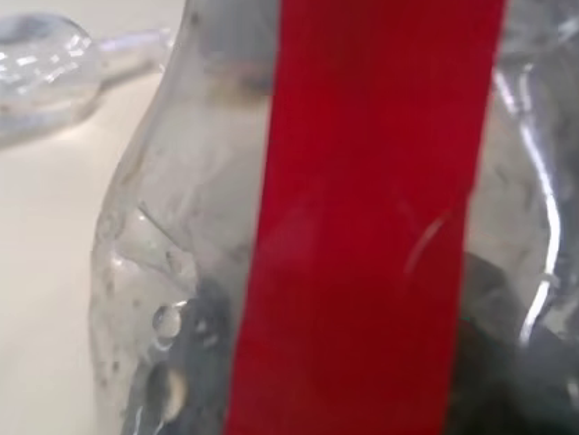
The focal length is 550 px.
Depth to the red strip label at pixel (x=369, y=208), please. About 6.0cm.
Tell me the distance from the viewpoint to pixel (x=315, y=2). About 6.2cm.
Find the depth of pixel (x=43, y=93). About 36.9cm.
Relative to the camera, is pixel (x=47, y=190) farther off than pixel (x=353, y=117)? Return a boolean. True
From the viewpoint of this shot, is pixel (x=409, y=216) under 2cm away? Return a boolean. False
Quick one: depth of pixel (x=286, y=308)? About 6.2cm.
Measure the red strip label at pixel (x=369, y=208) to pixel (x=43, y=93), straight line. About 36.6cm.
